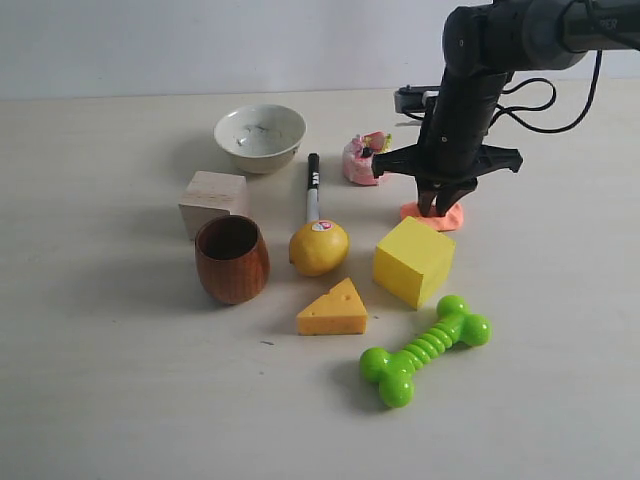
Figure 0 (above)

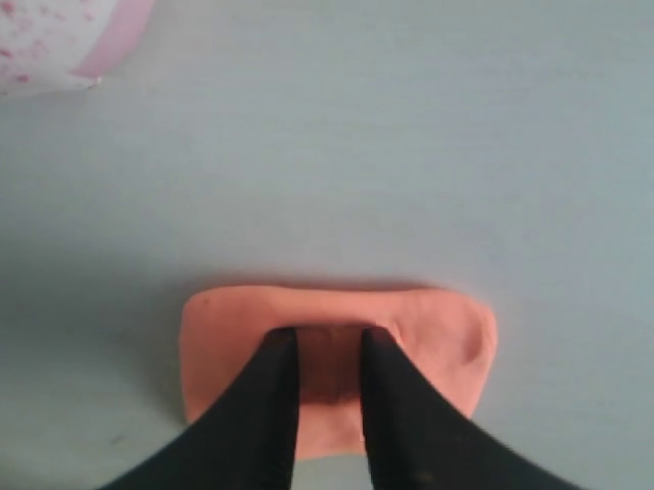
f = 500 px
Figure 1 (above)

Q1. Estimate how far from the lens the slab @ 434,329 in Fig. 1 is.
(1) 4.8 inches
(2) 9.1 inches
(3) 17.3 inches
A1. 1

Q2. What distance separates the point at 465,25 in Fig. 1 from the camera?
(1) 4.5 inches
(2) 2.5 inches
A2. 1

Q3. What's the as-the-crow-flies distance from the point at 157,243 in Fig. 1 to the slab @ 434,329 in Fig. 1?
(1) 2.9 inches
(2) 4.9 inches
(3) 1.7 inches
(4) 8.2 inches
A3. 1

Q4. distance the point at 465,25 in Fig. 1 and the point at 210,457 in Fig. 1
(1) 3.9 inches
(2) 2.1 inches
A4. 1

